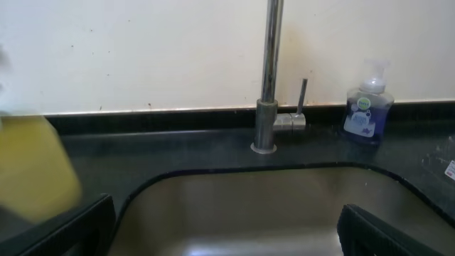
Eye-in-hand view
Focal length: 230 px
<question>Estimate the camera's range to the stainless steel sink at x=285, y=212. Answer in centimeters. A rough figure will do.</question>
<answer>The z-distance from the camera to the stainless steel sink at x=285, y=212 is 39 cm.</answer>
